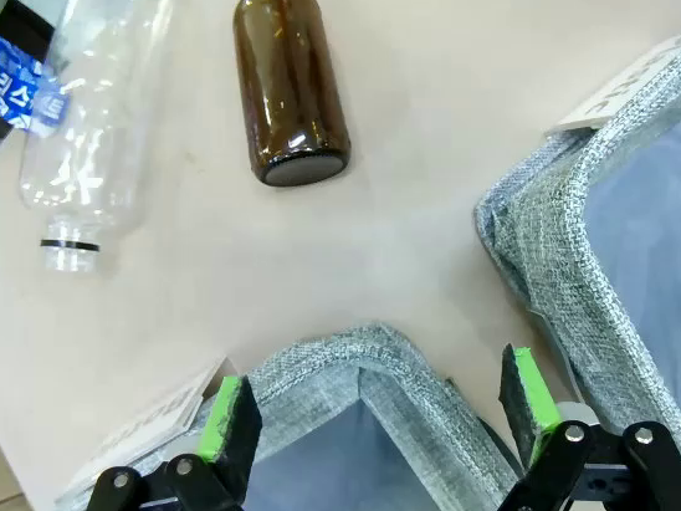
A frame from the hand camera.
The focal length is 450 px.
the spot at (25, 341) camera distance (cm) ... 30.1
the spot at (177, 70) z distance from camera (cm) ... 29.4
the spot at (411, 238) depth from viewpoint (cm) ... 25.2
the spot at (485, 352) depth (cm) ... 23.8
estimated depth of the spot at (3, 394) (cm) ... 30.3
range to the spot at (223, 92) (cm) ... 28.4
